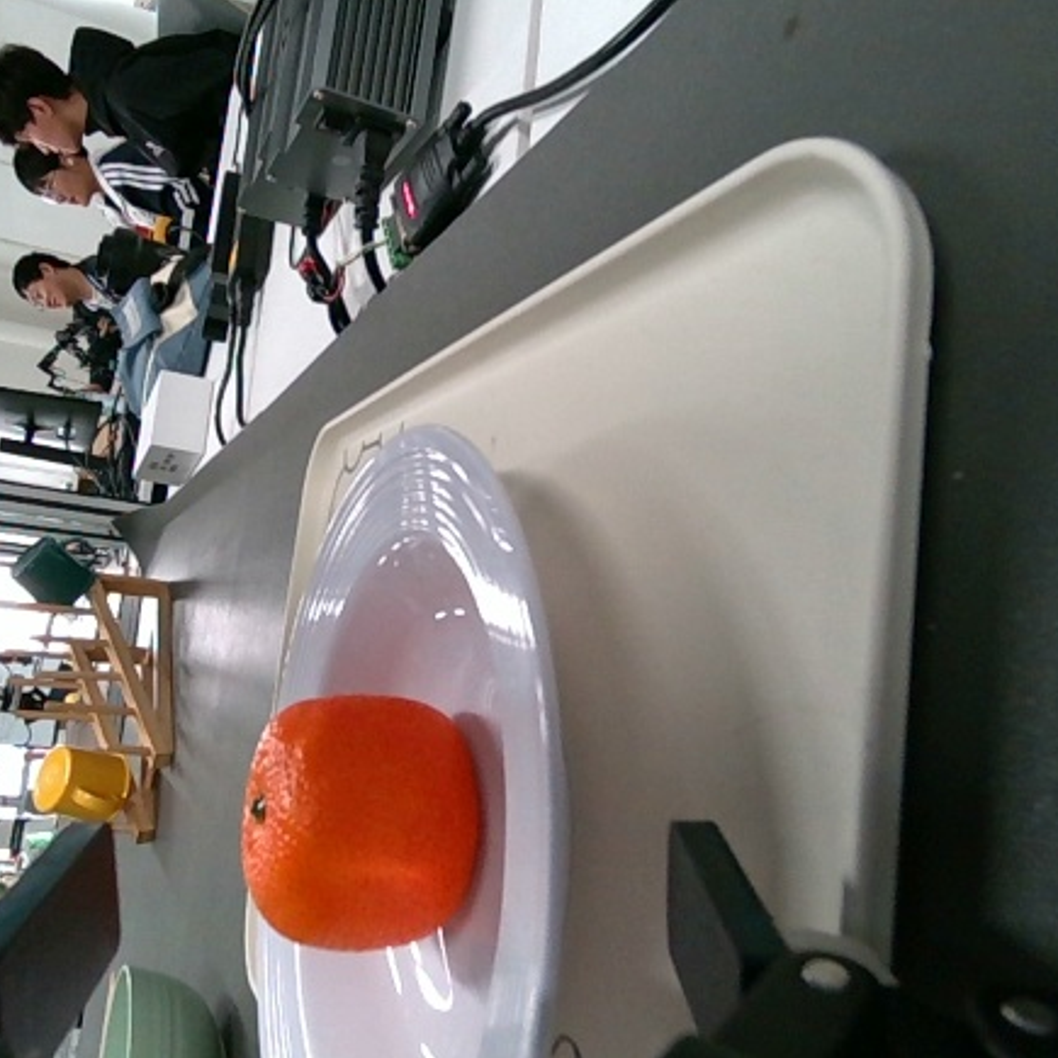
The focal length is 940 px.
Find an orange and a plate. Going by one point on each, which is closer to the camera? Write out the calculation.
Orange: at (361, 798), depth ≈ 24.0 cm
Plate: at (419, 604), depth ≈ 29.5 cm
Depths: 24.0 < 29.5
Closer to the camera: orange
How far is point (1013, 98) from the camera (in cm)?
14.5
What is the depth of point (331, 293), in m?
0.496
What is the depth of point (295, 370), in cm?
68.2
